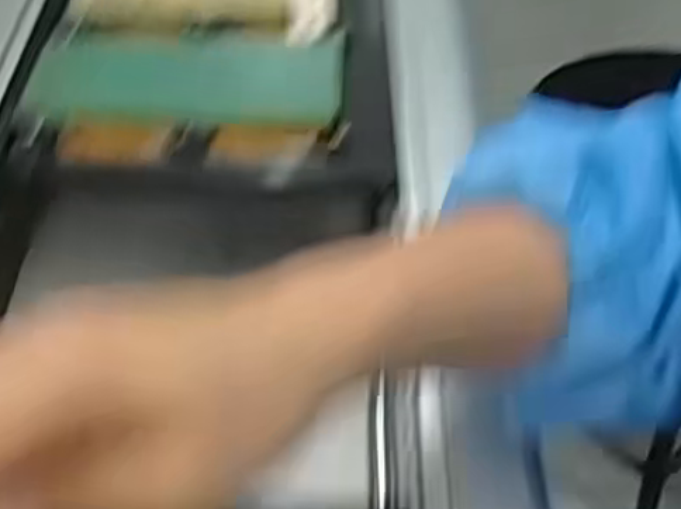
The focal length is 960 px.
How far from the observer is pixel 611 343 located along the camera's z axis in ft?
1.097

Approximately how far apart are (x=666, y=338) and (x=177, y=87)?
354mm

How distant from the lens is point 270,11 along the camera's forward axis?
62.0 cm

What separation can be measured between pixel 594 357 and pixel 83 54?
364mm

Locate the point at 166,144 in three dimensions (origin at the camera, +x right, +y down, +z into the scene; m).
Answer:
(-0.100, -0.063, 0.539)

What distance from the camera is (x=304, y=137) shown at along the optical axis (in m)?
0.532

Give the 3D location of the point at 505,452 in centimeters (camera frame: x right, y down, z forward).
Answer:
(5.9, 7.2, 37.0)

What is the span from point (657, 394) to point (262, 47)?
1.143ft

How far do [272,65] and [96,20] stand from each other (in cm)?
12.8

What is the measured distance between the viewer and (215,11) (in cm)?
61.5

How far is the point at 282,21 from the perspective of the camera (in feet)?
2.020

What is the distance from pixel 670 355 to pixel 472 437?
3.00 inches

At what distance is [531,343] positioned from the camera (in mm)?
332

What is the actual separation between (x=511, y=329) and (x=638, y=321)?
40mm

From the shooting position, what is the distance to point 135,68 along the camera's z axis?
0.576m

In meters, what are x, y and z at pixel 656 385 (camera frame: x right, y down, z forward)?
(0.105, 0.044, 0.344)

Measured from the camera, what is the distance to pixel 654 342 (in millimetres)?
333

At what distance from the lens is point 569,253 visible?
0.326 m
